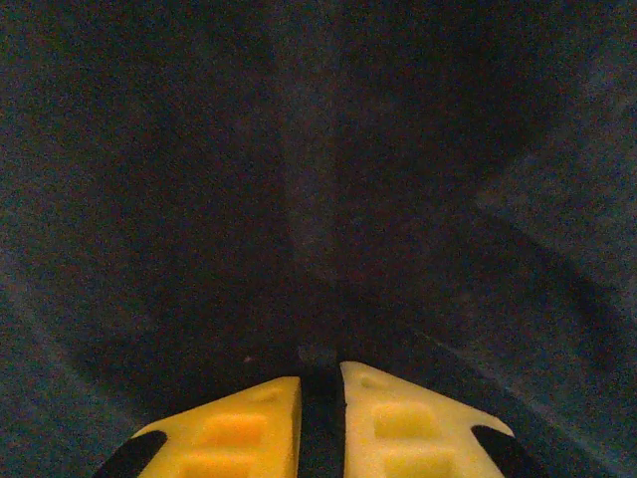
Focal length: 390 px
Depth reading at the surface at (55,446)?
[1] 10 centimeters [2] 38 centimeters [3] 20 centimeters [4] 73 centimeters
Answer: 1
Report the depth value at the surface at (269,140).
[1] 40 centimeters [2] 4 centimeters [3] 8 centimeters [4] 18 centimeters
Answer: 3
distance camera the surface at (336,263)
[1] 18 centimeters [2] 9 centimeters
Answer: 2
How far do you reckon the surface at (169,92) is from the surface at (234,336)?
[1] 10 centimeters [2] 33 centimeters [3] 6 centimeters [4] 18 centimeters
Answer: 3
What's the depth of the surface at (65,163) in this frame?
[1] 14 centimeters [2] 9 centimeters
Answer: 2
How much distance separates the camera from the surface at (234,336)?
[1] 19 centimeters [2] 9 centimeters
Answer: 2
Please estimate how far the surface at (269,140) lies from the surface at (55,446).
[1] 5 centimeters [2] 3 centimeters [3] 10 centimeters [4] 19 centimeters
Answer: 3
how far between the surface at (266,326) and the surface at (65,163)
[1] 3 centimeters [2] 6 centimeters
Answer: 2
